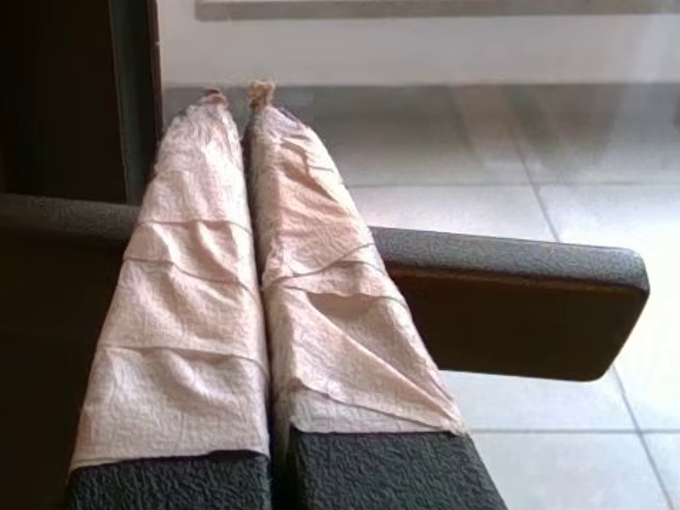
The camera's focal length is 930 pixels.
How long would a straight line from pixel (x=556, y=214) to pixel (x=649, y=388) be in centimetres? 30 centimetres.
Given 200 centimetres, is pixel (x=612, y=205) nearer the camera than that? Yes.
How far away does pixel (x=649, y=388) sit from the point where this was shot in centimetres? 137 centimetres.
